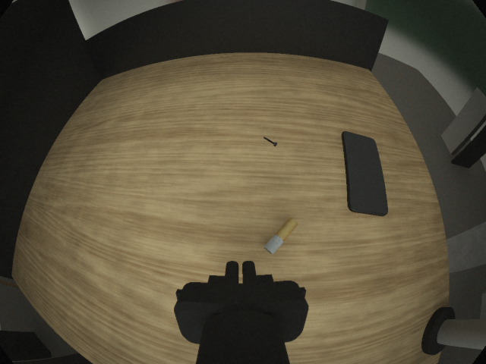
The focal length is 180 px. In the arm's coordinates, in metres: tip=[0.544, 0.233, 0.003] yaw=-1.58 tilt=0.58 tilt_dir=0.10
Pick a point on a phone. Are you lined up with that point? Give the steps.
Phone: pixel (364, 175)
Where the gripper would land: (242, 265)
Gap right in the image ≈ 0.194 m
Gap up in the image ≈ 0.114 m
Image right, in the arm's axes = (cos(yaw), sin(yaw)) = (cos(-1.58), sin(-1.58)) = (-0.009, -1.000)
Image up, in the arm's axes = (-sin(yaw), cos(yaw)) = (1.000, -0.009)
Move = gap right * image right + gap up * image up = 0.194 * (-0.009, -1.000) + 0.114 * (1.000, -0.009) = (0.112, -0.195) m
New position = tip + move = (0.544, 0.233) + (0.112, -0.195) = (0.656, 0.038) m
Length of the move = sqrt(0.112^2 + (-0.195)^2) = 0.225 m
Lined up (within 0.02 m)? 0.225 >= 0.02, so no
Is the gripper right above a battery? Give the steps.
Battery: pixel (281, 236)
Where the gripper would land: (242, 265)
Gap right in the image ≈ 0.047 m
Gap up in the image ≈ 0.032 m
Image right, in the arm's axes = (cos(yaw), sin(yaw)) = (cos(-1.58), sin(-1.58)) = (-0.009, -1.000)
Image up, in the arm's axes = (-sin(yaw), cos(yaw)) = (1.000, -0.009)
Move = gap right * image right + gap up * image up = 0.047 * (-0.009, -1.000) + 0.032 * (1.000, -0.009) = (0.032, -0.047) m
New position = tip + move = (0.544, 0.233) + (0.032, -0.047) = (0.576, 0.186) m
Length of the move = sqrt(0.032^2 + (-0.047)^2) = 0.057 m
Lined up (within 0.02 m)? 0.057 >= 0.02, so no
